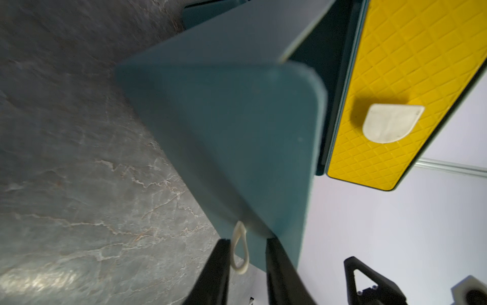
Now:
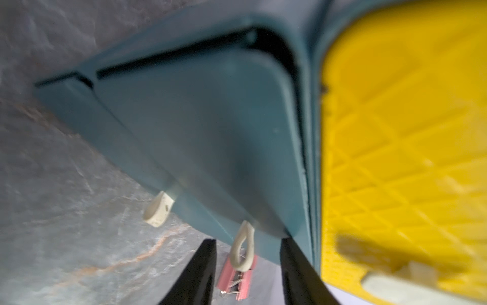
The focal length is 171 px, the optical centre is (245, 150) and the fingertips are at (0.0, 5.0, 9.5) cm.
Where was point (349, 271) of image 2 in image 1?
[355, 135]
